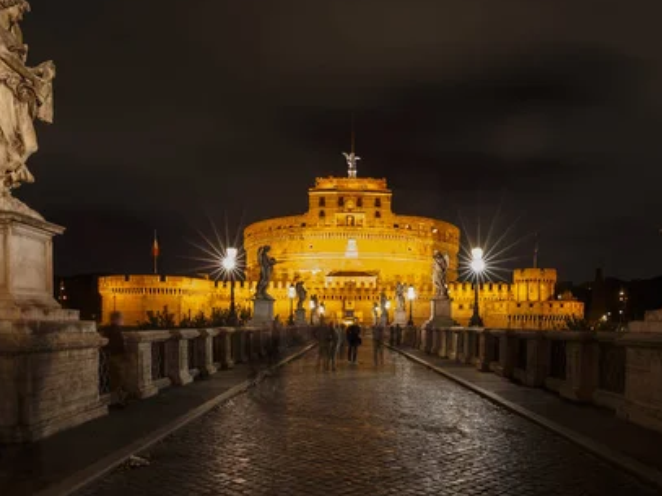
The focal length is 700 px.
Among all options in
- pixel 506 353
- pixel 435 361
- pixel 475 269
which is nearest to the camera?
pixel 506 353

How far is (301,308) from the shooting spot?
175 ft

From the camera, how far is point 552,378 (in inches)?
533

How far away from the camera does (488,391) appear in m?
13.3

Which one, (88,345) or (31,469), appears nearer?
(31,469)

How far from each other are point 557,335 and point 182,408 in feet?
22.6

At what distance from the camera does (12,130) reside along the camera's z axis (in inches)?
336

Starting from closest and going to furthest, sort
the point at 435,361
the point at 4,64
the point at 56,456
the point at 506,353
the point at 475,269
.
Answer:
the point at 56,456, the point at 4,64, the point at 506,353, the point at 435,361, the point at 475,269

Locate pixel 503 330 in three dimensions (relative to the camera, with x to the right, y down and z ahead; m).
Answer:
(4.16, 2.00, 16.81)

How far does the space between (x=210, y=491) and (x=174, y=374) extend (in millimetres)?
8693

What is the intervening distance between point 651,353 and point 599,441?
146 cm

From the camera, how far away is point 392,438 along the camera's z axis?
8664 mm

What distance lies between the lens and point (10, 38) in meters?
8.58

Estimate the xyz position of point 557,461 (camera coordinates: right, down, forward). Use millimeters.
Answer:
(2364, 2226, 7290)

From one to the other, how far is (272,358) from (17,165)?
1459 cm

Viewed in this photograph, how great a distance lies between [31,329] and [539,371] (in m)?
9.87

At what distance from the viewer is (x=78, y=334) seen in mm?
9135

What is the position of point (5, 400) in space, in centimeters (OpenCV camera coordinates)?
(-353, 166, 775)

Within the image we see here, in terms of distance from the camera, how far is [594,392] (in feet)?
36.4

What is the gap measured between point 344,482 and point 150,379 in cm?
689

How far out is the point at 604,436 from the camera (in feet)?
26.7

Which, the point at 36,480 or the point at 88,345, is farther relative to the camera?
the point at 88,345
